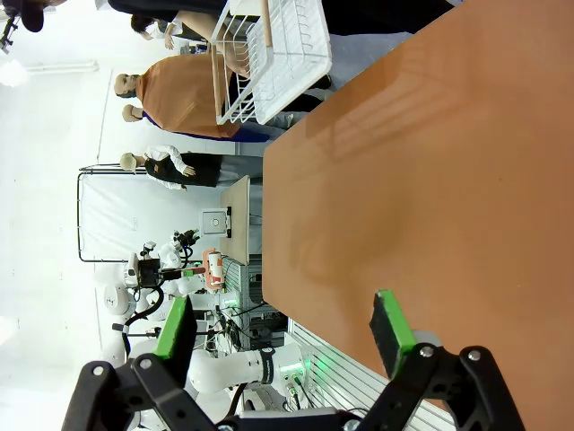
(1) What margin of depth does point x=457, y=231 have over point x=502, y=90? Round it. Say it as you would aloud.
Solution: Three inches.
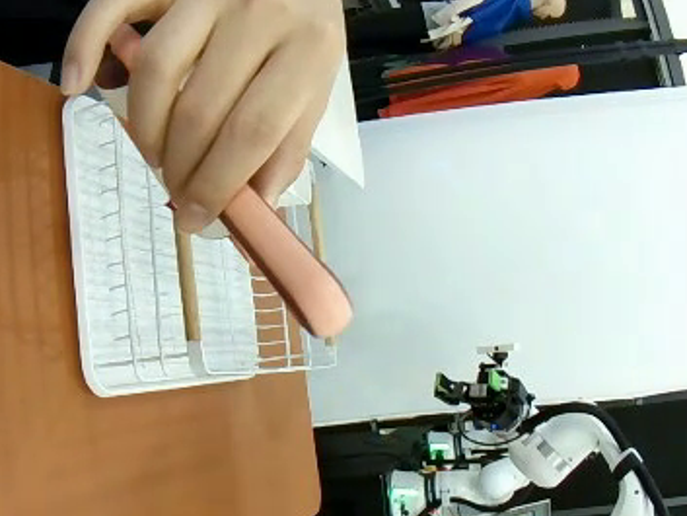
(2) What margin of depth does point x=508, y=115 have over point x=106, y=370? Round it. Say it as you would aloud.
Solution: Forty-nine inches.
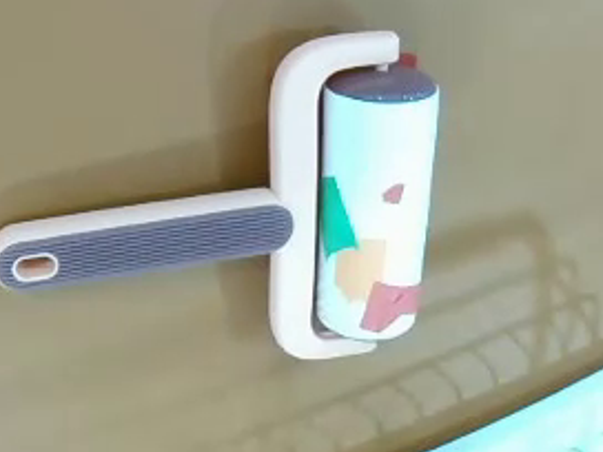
(3) What margin of depth does point x=533, y=167 have over point x=267, y=9? Round it. Say it as you would aloud.
Solution: Three inches.
